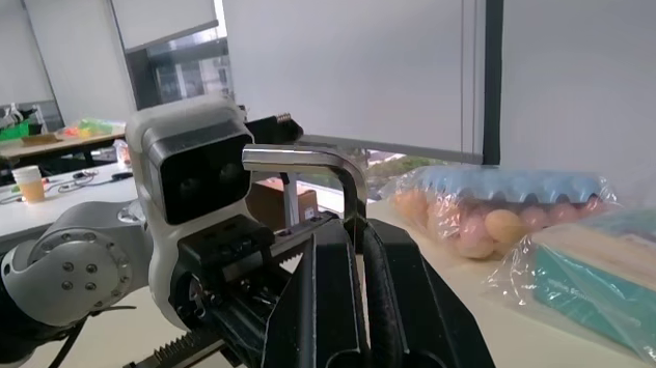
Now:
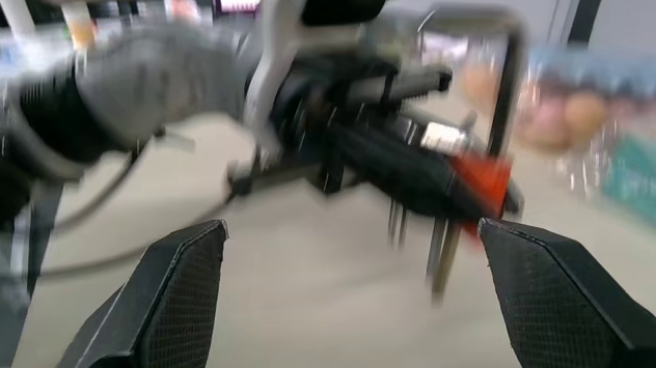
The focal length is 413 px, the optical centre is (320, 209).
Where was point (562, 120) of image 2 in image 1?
[485, 234]
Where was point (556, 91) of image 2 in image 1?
[475, 208]
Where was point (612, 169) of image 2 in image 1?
[536, 277]
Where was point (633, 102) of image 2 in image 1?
[541, 208]
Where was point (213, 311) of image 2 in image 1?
on the gripper
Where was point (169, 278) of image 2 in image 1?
on the gripper
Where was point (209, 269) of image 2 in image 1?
on the gripper
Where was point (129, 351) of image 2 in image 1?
on the gripper
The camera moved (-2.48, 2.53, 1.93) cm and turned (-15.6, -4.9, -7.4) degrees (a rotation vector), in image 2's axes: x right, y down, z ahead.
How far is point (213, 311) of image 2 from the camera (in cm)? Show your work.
Same point in image 1: it moves with the camera, so can't triangulate
Depth ≈ 8.8 cm
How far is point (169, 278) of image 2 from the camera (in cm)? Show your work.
Same point in image 1: it moves with the camera, so can't triangulate
Depth ≈ 6.9 cm
